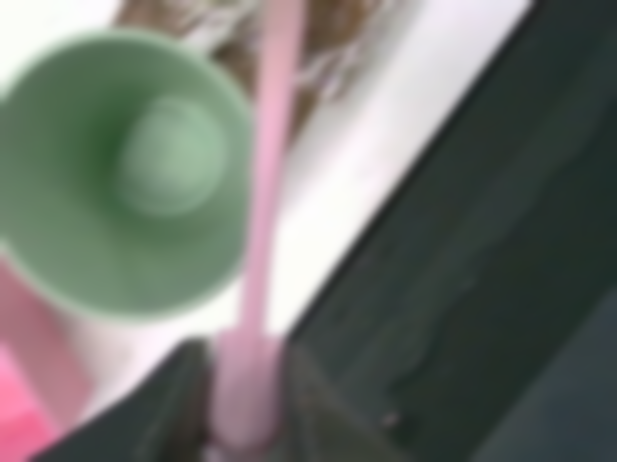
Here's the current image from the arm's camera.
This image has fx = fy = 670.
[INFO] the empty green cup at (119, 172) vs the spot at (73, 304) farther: the empty green cup at (119, 172)
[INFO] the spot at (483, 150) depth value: 36.7 centimetres
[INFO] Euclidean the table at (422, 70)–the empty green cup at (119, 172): 16.4 centimetres
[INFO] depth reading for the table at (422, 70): 35.8 centimetres
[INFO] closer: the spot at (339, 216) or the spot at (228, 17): the spot at (228, 17)
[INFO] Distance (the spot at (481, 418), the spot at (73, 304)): 27.5 centimetres
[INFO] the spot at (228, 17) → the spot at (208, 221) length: 9.2 centimetres
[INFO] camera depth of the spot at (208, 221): 29.5 centimetres
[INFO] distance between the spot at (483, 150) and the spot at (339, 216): 8.5 centimetres
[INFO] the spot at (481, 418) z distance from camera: 39.4 centimetres
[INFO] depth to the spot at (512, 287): 38.2 centimetres
